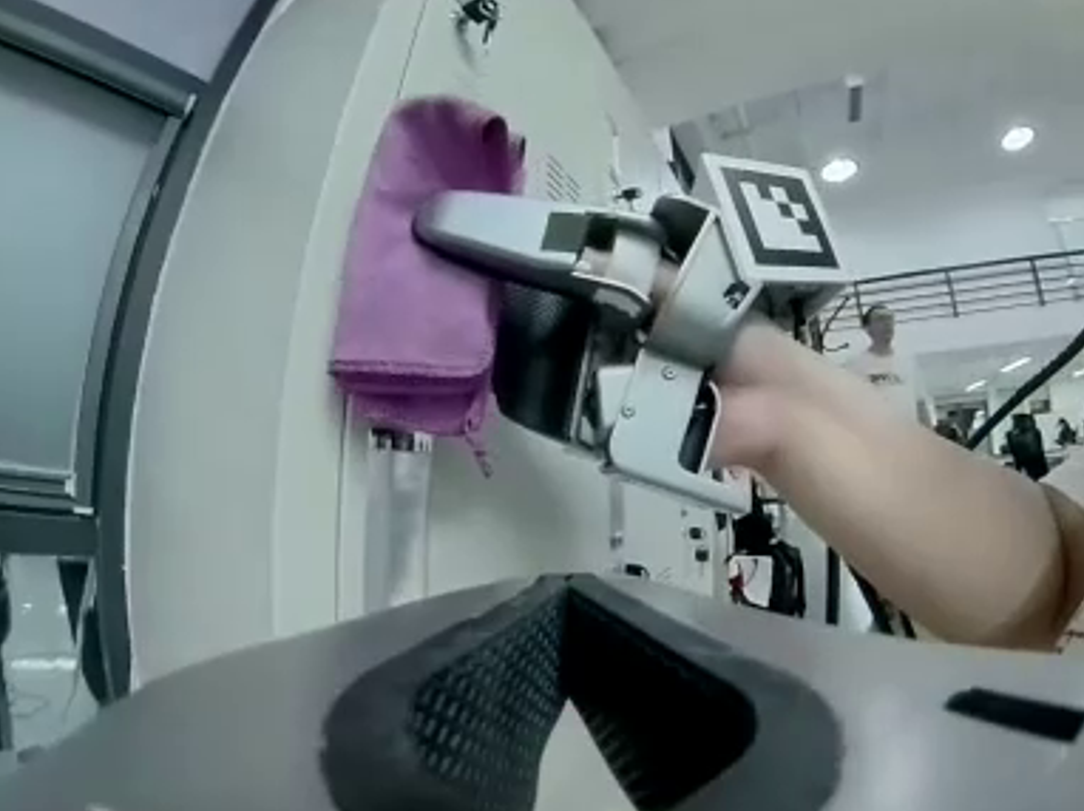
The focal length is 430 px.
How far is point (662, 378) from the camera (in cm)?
16.4
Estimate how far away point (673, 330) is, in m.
0.156
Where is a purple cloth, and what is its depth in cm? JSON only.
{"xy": [421, 319], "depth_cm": 16.4}
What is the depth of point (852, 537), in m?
0.180
